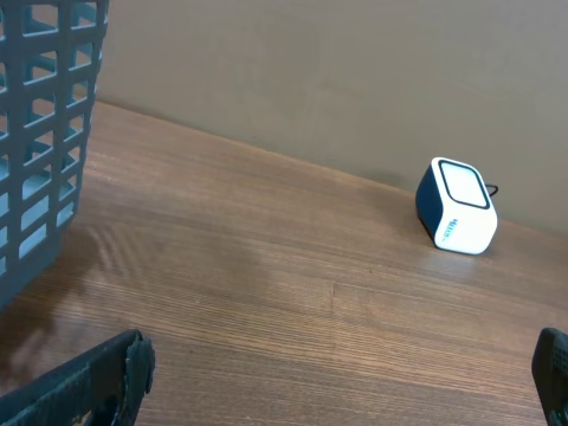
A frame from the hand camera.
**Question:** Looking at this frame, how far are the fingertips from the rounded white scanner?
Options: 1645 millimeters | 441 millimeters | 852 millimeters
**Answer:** 441 millimeters

